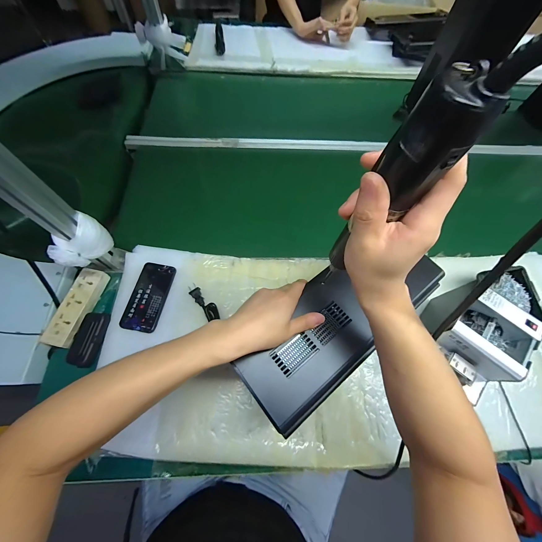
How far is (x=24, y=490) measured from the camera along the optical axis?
8.47 inches

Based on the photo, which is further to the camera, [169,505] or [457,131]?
[169,505]

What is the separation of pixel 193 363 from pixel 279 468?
0.325m

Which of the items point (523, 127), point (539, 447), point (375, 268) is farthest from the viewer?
point (523, 127)

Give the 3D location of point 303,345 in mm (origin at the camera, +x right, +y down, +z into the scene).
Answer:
(46, 105, 335)

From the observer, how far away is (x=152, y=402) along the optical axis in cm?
26.5

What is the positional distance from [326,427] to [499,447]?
0.346 meters

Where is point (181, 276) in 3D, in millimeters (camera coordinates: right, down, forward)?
(-212, 14, 561)

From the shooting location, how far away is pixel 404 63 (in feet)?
3.497

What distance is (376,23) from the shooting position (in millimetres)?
1155

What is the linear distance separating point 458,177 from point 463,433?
0.245m

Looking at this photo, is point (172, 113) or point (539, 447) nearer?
point (539, 447)

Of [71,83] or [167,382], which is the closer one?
[167,382]

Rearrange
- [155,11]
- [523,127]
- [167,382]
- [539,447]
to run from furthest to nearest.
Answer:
[523,127]
[155,11]
[539,447]
[167,382]

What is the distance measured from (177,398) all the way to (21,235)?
0.598 m

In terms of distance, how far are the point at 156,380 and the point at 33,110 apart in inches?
43.09

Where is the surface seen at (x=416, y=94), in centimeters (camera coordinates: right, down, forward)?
(55.2, -66.9, 90.1)

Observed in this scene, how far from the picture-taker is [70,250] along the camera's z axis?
1.473 feet

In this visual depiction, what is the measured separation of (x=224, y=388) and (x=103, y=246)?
15.12 inches

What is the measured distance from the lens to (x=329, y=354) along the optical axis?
0.328m

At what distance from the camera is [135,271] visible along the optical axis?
557 mm

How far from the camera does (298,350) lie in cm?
33.2

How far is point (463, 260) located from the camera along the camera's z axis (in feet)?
1.915
